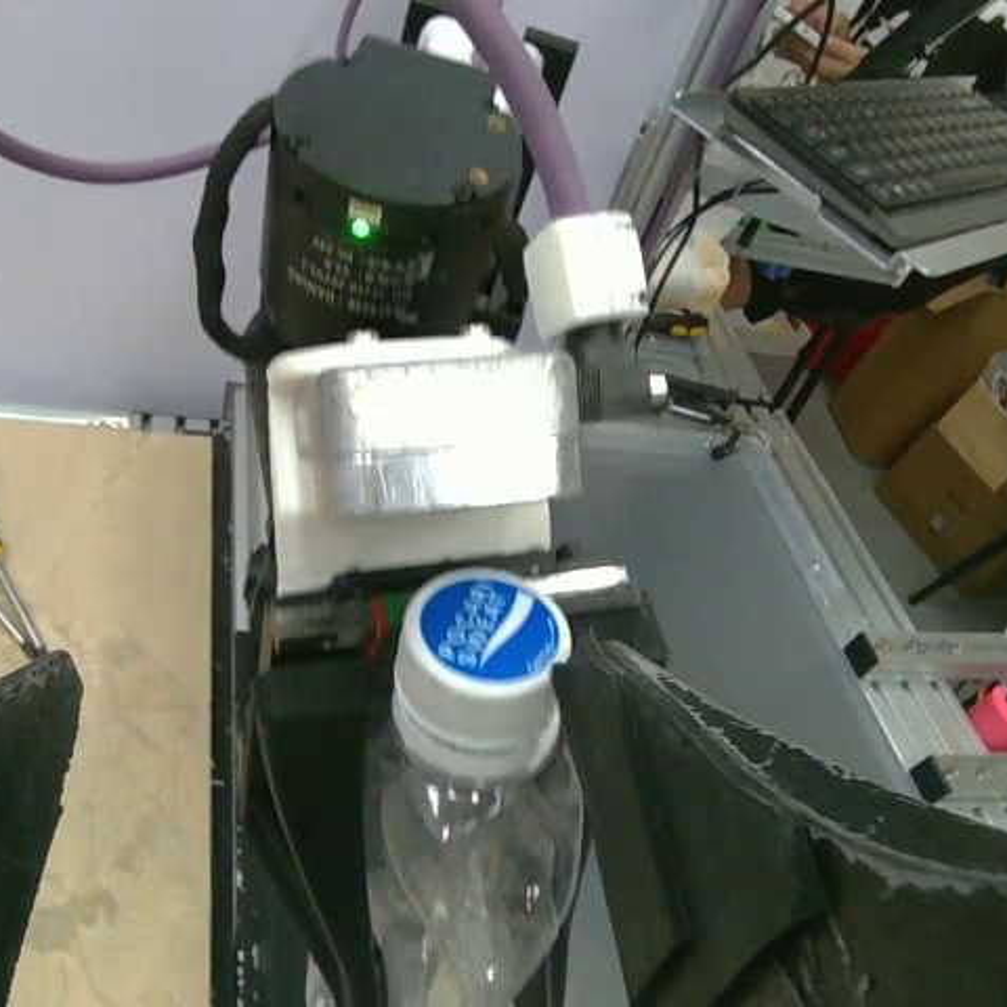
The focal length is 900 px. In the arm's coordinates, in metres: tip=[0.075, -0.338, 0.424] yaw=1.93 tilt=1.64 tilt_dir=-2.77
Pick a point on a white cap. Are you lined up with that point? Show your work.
White cap: pixel (485, 630)
Spot straight below the gripper: (299, 809)
Gap right in the picture ≈ 0.025 m
Gap up in the picture ≈ 0.007 m
Picture right, in the arm's axes = (cos(yaw), sin(yaw)) = (cos(1.93), sin(1.93)) = (-0.352, 0.936)
Picture up, in the arm's axes = (-sin(yaw), cos(yaw)) = (-0.936, -0.352)
Move = gap right · picture right + gap up · picture up = 0.025 · (-0.352, 0.936) + 0.007 · (-0.936, -0.352) = (-0.015, 0.021) m
Goal = tip + move = (0.075, -0.338) + (-0.015, 0.021) = (0.060, -0.317) m
Length of the move = √((-0.015)² + 0.021²) = 0.026 m
Lined up (within 0.02 m)? 0.026 ≥ 0.02, so no
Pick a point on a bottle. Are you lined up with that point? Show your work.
Bottle: pixel (473, 787)
Spot straight below the gripper: (299, 809)
Gap right in the picture ≈ 0.029 m
Gap up in the picture ≈ -0.007 m (measured in the arm's xy plane; from this camera angle, the point appears above the landing spot)
Picture right, in the arm's axes = (cos(yaw), sin(yaw)) = (cos(1.93), sin(1.93)) = (-0.352, 0.936)
Picture up, in the arm's axes = (-sin(yaw), cos(yaw)) = (-0.936, -0.352)
Move = gap right · picture right + gap up · picture up = 0.029 · (-0.352, 0.936) + (-0.007) · (-0.936, -0.352) = (-0.004, 0.030) m
Goal = tip + move = (0.075, -0.338) + (-0.004, 0.030) = (0.071, -0.308) m
Length of the move = √((-0.004)² + 0.030²) = 0.030 m
Lined up (within 0.02 m)? 0.030 ≥ 0.02, so no
